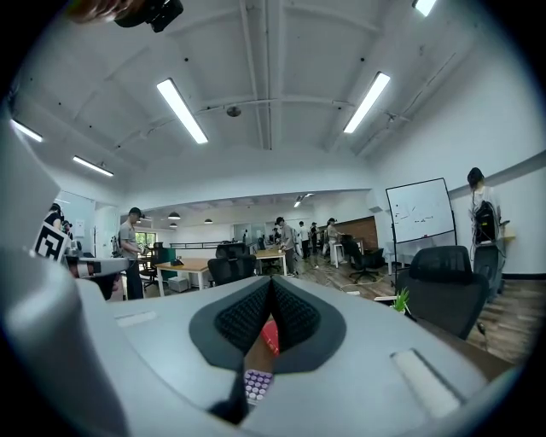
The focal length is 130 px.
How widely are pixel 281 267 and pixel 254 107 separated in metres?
4.436

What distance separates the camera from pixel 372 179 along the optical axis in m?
3.028

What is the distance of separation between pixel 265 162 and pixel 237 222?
111.30 inches

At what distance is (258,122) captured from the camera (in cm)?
226.4

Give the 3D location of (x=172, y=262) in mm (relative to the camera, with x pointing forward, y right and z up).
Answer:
(1790, -1716, -815)

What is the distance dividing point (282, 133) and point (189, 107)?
2064 mm

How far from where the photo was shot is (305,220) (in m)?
5.135

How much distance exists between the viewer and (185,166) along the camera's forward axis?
121.93 inches

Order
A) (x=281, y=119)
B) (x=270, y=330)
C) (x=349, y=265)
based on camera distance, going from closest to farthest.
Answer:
(x=270, y=330) → (x=281, y=119) → (x=349, y=265)

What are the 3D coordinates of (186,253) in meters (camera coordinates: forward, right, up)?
(2.642, -2.064, -0.932)

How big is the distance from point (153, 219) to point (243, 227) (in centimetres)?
441.3

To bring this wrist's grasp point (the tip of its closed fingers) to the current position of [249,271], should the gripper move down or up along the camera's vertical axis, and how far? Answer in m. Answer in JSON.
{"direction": "down", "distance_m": 0.581}

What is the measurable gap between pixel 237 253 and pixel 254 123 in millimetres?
2648

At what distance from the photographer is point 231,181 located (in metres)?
3.045

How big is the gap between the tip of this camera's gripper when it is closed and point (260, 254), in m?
3.110

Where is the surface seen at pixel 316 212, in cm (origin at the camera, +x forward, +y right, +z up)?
(516.2, 174.0, 6.5)

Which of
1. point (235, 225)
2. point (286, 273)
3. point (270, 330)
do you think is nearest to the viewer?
point (270, 330)

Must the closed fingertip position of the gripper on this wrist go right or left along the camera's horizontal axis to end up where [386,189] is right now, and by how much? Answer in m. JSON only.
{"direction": "right", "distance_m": 1.866}

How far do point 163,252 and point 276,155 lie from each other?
3958 mm

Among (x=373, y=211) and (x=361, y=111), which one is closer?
(x=361, y=111)

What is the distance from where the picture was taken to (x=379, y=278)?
2048 mm

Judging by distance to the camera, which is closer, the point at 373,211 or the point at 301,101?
the point at 301,101

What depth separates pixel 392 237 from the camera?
2517mm

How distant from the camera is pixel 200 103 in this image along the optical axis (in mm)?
1753

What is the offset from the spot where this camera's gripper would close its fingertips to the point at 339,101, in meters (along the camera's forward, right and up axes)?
(1.377, 1.013, 1.789)

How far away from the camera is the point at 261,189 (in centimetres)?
300.6
